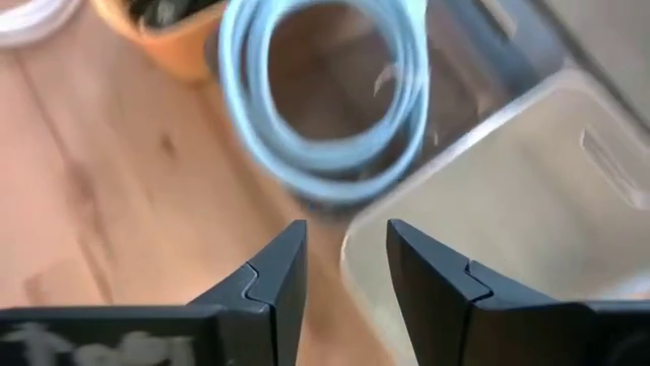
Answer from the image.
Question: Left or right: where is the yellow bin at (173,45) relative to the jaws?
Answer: Hmm, left.

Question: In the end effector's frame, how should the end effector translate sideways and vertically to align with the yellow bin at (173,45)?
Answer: You'd move 4.1 in to the left and 2.5 in up.

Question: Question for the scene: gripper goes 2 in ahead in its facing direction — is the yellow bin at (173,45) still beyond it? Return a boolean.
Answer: True

